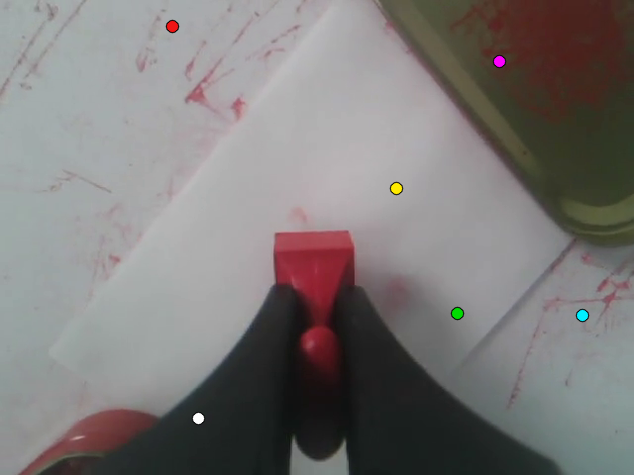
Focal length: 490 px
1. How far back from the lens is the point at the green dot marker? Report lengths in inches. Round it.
6
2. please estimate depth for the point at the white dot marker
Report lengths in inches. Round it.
3
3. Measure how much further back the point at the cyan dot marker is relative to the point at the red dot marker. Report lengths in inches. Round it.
1
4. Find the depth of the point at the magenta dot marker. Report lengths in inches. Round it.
6
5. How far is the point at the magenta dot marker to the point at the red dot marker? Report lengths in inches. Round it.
4
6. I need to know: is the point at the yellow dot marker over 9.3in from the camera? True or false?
false
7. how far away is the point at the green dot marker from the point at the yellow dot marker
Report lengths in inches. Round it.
2
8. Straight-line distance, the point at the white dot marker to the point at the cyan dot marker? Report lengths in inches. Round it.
6
